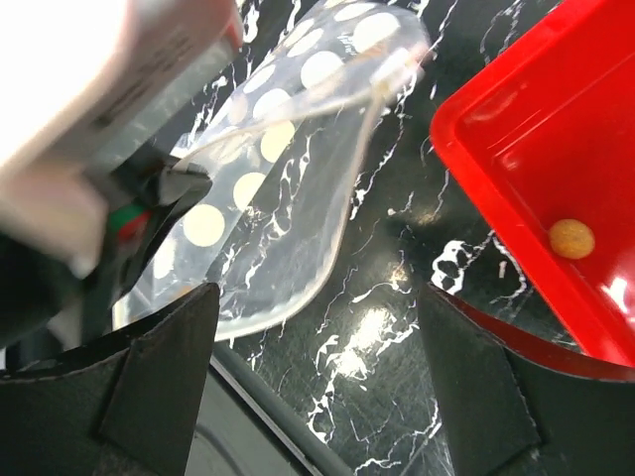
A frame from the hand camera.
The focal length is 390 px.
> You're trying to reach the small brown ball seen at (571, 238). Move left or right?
To center on the small brown ball seen at (571, 238), the arm must translate right.
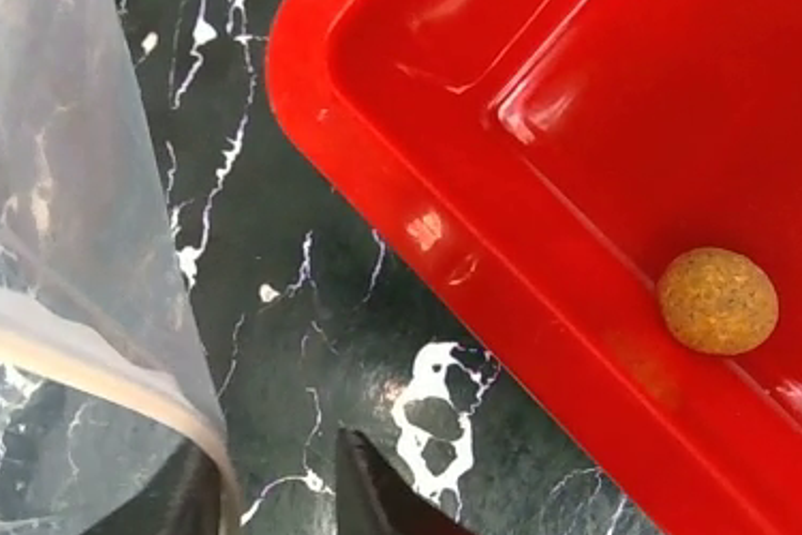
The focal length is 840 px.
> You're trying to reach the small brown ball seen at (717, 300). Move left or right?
To center on the small brown ball seen at (717, 300), the arm must translate right.
